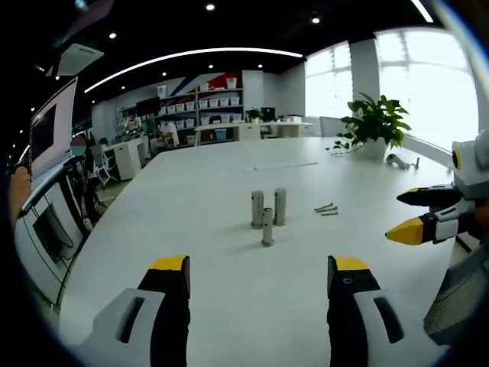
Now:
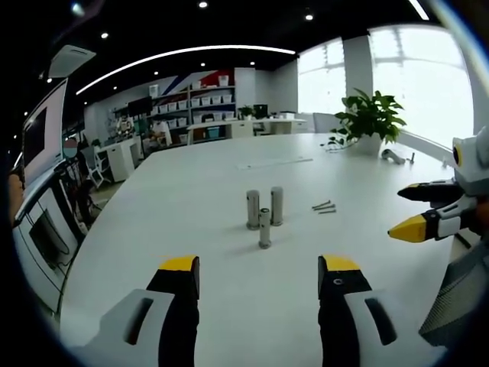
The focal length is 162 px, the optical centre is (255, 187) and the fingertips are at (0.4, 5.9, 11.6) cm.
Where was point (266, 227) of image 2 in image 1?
[268, 226]
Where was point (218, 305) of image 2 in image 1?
[219, 302]
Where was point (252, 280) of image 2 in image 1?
[254, 276]
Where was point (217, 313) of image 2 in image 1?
[217, 311]
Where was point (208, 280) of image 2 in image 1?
[210, 276]
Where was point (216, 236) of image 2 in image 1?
[220, 234]
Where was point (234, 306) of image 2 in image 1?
[235, 301]
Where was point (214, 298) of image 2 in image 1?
[215, 293]
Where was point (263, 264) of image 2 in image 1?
[266, 263]
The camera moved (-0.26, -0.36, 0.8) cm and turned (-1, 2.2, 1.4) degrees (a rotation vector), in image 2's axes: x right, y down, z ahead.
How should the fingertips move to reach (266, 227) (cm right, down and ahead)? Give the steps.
Same point in image 1: (268, 226)
Lens distortion: small
Without the rotation = (268, 226) rotated by (1, -2.2, -1.4) degrees = (263, 223)
Shift in y = 223 - 227 = -4 px, too small to triangulate
Estimated depth: about 21.1 cm
Right of the camera = (x - centre x) * depth / focal length = (266 - 255) * 21.1 / 162 = 1.4 cm
Down from the camera = (y - centre y) * depth / focal length = (227 - 187) * 21.1 / 162 = 5.2 cm
Offset = (right, down, depth) - fingertips = (1.4, 5.2, 21.1) - (0.4, 5.9, 11.6) = (1.0, -0.7, 9.5) cm
Is that point where the fingertips would close? no
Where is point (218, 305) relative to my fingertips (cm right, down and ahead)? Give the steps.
Same point in image 1: (219, 302)
Lens distortion: too large to triangulate
Estimated depth: about 14.2 cm
Right of the camera: about -4.0 cm
Down from the camera: about 13.1 cm
Offset = (right, down, depth) - fingertips = (-4.0, 13.1, 14.2) - (0.4, 5.9, 11.6) = (-4.4, 7.2, 2.6) cm
Is that point where the fingertips would close? no
